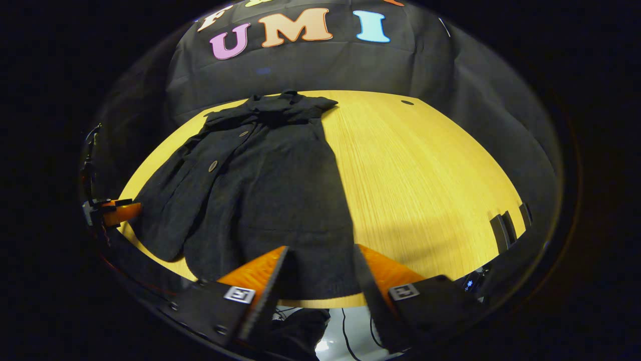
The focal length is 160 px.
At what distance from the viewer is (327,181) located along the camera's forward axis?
0.736 feet

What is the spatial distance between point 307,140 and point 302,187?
126mm

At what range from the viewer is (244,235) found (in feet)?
0.576

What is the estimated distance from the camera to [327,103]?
0.380 meters

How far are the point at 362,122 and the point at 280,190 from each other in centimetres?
30.2

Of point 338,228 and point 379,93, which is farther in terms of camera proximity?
point 379,93

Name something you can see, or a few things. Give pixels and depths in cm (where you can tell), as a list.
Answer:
- sleeve (165, 211)
- garment (270, 200): 20.6 cm

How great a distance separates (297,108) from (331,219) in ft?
1.024

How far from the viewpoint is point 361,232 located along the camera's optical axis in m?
0.173

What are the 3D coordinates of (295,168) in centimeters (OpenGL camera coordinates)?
(-3.1, 4.7, -24.3)

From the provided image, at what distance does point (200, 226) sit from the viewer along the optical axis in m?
0.185

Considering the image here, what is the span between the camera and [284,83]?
0.663 m

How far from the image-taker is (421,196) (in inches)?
7.91

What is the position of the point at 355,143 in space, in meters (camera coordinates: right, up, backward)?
(0.075, 0.115, -0.299)

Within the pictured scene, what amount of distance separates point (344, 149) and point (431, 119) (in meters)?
0.422

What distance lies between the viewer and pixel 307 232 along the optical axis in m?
0.174

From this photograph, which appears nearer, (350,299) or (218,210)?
(350,299)

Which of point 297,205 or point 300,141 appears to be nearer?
point 297,205
